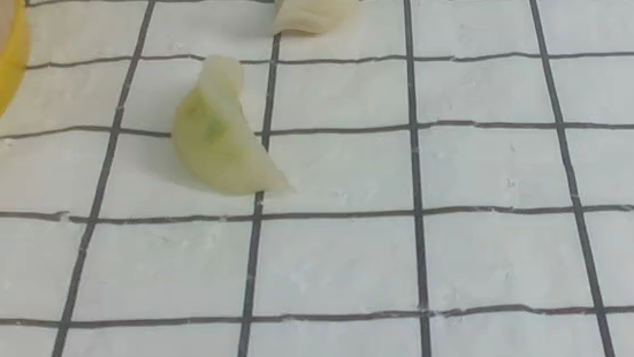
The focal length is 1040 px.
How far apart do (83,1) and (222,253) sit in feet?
0.502

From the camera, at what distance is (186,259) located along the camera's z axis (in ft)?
0.996

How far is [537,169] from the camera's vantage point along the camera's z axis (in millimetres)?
322

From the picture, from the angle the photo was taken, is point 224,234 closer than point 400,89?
Yes

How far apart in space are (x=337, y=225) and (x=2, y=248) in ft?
0.317

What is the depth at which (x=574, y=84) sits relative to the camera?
0.354 meters

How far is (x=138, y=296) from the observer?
11.56 inches

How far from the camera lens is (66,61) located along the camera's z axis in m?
0.382

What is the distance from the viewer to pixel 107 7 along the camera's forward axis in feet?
1.338

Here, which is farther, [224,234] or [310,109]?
[310,109]

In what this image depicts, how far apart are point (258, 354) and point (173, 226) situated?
0.057 meters

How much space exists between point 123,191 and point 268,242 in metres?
0.052

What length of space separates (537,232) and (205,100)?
10.8 cm

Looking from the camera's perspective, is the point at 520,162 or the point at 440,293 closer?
the point at 440,293

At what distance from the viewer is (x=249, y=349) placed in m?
0.277

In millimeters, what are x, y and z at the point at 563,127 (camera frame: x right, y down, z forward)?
(81, -17, 337)

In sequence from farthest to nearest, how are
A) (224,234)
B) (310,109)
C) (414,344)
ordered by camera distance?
1. (310,109)
2. (224,234)
3. (414,344)

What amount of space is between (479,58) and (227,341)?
149 millimetres

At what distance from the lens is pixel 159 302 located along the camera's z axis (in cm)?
29.2

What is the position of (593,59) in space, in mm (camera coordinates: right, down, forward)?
(98, -42, 364)

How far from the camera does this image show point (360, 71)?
368 mm

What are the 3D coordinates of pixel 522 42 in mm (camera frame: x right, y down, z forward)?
(75, -50, 375)

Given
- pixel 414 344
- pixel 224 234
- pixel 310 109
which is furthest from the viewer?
pixel 310 109
